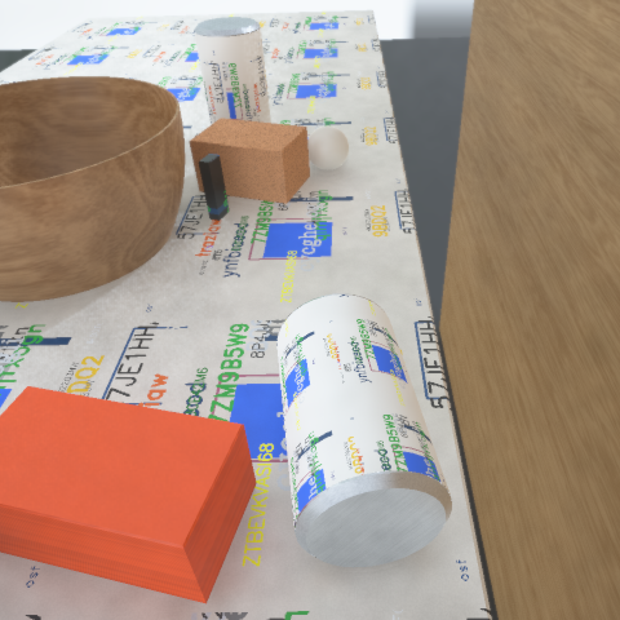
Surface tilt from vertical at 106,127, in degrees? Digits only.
13
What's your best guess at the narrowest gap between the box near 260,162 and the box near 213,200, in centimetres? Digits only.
3
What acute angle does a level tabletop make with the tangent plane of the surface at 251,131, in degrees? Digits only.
0
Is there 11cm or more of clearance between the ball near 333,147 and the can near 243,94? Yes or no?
No
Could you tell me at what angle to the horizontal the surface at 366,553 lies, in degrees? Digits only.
90
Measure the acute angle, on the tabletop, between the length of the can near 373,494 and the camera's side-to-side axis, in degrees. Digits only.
84
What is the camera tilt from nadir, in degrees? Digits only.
51
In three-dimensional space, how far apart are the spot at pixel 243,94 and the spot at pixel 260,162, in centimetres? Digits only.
12
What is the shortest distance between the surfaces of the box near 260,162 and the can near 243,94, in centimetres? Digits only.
3
